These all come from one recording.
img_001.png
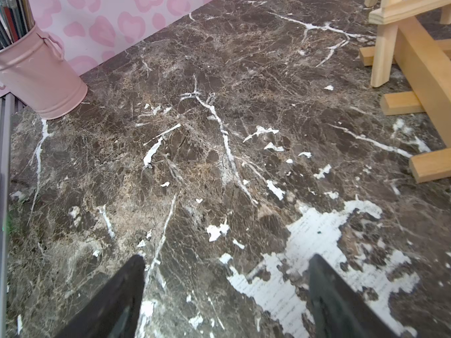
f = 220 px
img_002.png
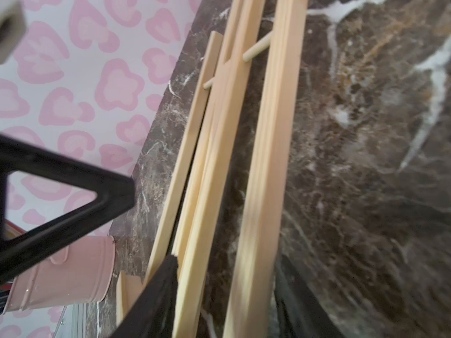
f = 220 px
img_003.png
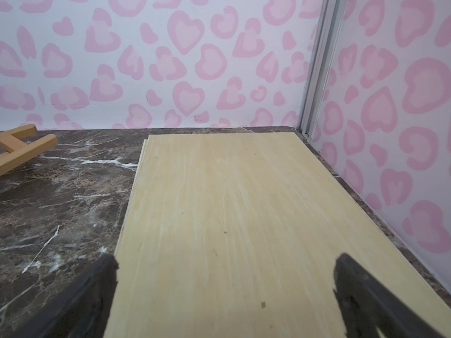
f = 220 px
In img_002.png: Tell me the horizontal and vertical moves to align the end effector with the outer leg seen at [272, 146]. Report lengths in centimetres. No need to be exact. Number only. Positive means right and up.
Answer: [+2, +4]
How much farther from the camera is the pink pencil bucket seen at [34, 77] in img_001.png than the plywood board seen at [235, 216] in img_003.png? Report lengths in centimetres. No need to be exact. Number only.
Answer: 5
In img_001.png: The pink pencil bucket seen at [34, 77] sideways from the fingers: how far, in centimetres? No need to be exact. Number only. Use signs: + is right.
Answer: -28
